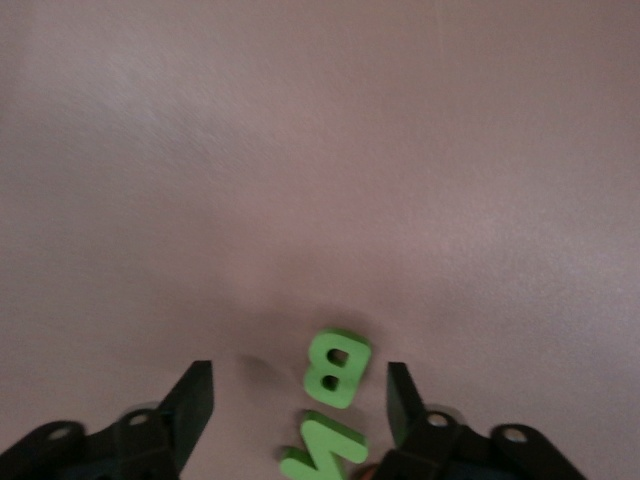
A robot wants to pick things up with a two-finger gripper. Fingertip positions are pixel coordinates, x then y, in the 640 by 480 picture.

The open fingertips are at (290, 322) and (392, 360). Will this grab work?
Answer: Yes

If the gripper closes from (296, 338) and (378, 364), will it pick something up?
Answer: Yes

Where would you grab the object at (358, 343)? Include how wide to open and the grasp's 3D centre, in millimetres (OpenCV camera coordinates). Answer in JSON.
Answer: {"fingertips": [[281, 348], [384, 381]], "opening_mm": 47, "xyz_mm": [4, 52, 168]}

